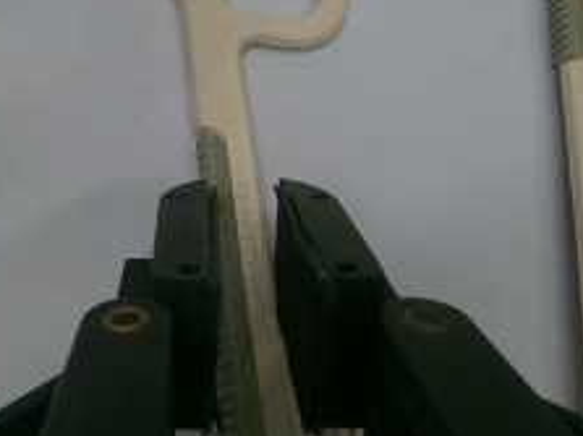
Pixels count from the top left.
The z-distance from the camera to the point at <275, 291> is 94 mm.
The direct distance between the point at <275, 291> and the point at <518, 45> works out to 81 mm.
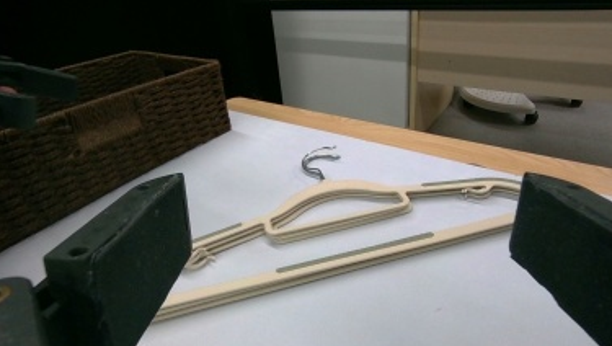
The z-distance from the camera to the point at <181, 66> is 612 mm.
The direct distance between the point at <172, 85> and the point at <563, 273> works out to 516 mm.
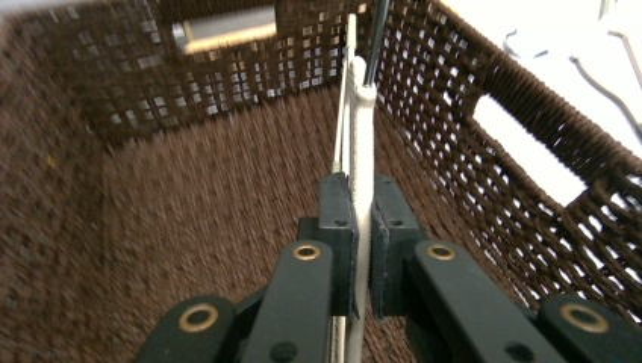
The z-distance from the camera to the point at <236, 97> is 299 mm.
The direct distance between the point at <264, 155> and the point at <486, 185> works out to 175 mm.
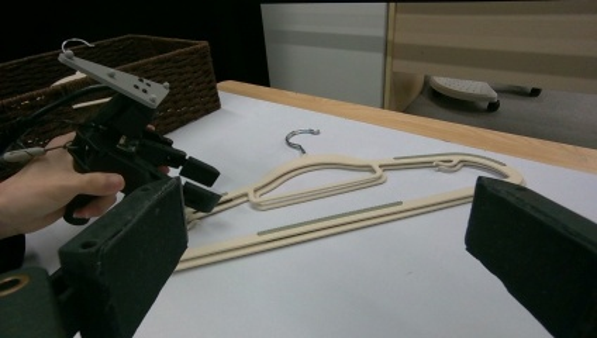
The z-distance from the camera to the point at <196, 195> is 302 mm.
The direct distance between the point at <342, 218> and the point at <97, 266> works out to 268 mm.
